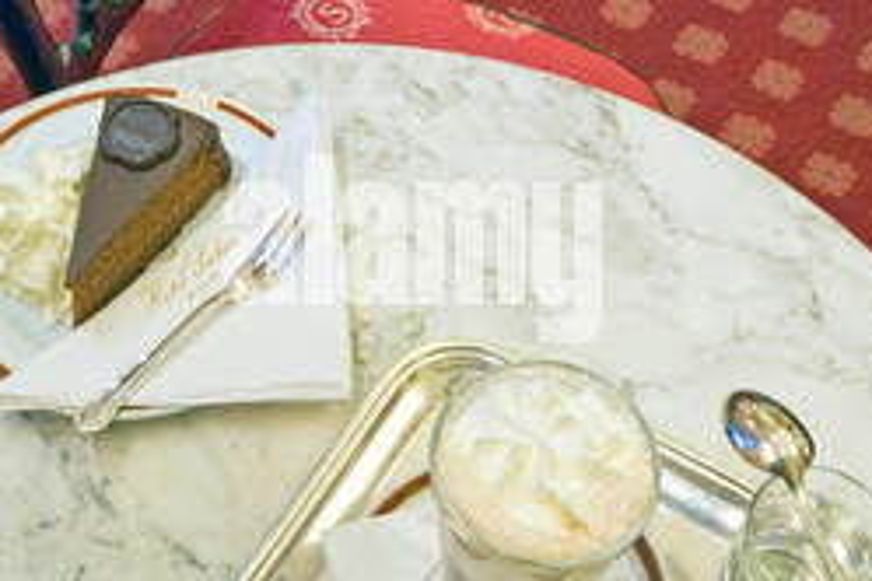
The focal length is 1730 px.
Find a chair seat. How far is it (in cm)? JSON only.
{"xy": [404, 26], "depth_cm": 105.5}
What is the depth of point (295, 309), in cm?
75.8
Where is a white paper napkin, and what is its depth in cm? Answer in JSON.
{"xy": [239, 334], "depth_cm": 74.5}
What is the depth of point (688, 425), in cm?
74.2
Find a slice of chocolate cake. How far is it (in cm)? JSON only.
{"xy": [138, 194], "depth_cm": 73.9}
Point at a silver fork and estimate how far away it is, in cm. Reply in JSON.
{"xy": [201, 316], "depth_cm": 74.8}
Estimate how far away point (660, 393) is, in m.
0.751
